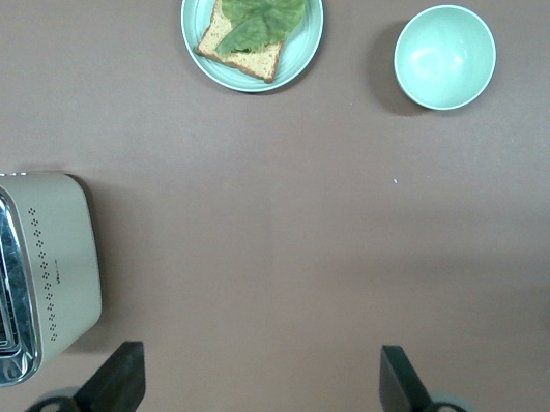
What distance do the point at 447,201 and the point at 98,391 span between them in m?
0.58

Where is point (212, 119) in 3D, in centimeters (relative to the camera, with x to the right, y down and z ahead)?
(-9.3, -12.9, 60.7)

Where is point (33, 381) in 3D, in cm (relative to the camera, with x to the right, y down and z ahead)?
(-39.9, 29.1, 66.5)

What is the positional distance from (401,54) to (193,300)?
47.9 centimetres

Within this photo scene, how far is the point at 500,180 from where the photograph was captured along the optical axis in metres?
0.59

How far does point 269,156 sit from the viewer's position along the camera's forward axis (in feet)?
2.00

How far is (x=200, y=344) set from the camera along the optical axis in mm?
645

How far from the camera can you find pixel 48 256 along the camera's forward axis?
50.2cm

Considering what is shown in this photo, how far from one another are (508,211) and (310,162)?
31.2 cm

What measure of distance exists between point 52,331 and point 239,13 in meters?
0.48

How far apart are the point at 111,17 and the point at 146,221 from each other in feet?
1.00

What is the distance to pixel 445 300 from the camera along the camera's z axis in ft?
2.03

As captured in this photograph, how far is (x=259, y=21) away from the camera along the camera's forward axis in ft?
1.81

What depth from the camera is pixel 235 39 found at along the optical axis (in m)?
0.56

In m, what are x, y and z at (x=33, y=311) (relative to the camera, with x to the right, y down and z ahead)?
(-0.280, 0.122, 0.468)

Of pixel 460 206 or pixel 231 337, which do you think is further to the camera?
pixel 231 337

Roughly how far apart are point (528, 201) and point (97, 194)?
0.66 m

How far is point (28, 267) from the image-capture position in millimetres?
465

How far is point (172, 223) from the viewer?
627 mm
